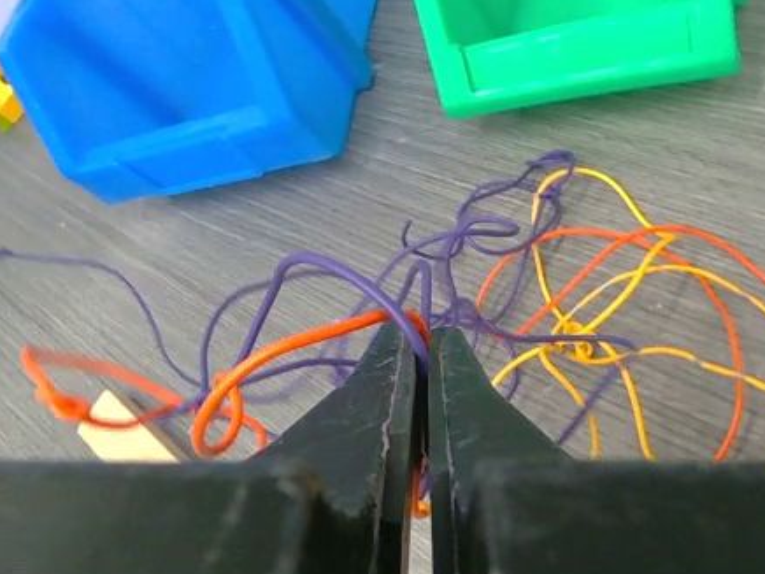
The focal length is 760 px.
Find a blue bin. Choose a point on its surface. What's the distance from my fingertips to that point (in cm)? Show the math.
Where the fingertips would meet: pixel (421, 338), depth ~ 14.9 cm
Blue bin: pixel (188, 65), depth ~ 47.2 cm
Forward = object depth - fingertip depth = 47.2 - 14.9 = 32.3 cm
Right of the fingertips ~ -15.2 cm
Down from the fingertips ~ -13.3 cm
Total distance = sqrt(forward**2 + right**2 + down**2) = sqrt(32.3**2 + (-15.2)**2 + (-13.3)**2) = 38.1 cm
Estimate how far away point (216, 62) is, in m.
0.48
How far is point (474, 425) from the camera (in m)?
0.09
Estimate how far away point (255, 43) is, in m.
0.32
